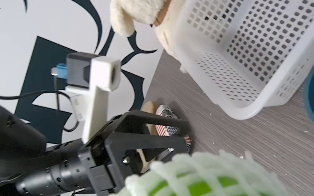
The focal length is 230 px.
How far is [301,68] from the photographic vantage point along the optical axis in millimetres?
257

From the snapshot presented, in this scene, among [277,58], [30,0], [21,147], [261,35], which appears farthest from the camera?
[30,0]

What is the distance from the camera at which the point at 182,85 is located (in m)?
0.583

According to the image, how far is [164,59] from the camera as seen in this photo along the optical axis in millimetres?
697

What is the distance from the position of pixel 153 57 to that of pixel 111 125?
19.97 inches

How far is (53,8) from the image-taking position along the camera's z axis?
635 mm

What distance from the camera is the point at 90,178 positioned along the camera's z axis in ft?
0.809

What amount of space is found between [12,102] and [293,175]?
68.3 cm

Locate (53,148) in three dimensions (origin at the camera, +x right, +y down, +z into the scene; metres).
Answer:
(-0.116, 0.057, 0.291)

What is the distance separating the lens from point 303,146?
0.285m

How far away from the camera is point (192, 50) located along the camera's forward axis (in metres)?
0.422

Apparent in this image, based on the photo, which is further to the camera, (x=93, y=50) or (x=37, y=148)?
(x=93, y=50)

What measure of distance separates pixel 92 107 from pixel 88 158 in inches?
1.91

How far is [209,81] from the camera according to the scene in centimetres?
32.6

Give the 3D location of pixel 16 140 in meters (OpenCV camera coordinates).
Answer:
(-0.136, 0.042, 0.260)

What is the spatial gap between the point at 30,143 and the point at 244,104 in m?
0.250

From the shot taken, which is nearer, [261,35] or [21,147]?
[21,147]
